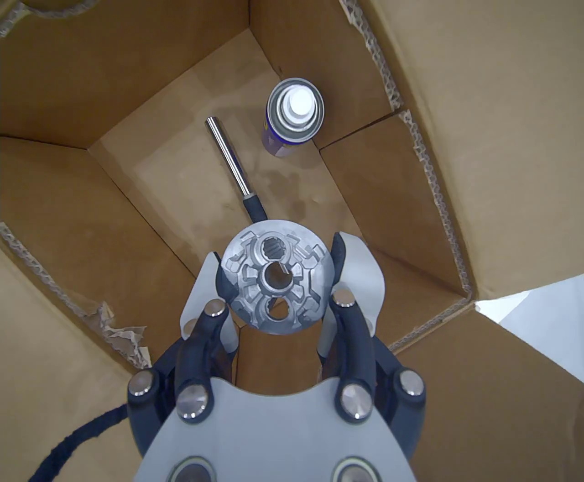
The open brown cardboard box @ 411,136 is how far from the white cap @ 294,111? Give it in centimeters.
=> They're about 7.7 centimetres apart.
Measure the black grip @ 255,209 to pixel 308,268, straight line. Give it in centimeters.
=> Somewhere around 16.2 centimetres.
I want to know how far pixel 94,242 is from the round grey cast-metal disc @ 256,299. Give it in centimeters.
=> approx 16.5 centimetres
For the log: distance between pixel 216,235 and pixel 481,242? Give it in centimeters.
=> Estimated: 25.6 centimetres.
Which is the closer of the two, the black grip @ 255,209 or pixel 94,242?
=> Pixel 94,242 is nearer the lens.
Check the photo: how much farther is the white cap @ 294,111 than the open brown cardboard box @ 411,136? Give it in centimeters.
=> Close to 3.2 centimetres.
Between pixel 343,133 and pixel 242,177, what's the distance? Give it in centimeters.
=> I'd say 12.1 centimetres.
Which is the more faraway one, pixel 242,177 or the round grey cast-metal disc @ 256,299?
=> Probably pixel 242,177.
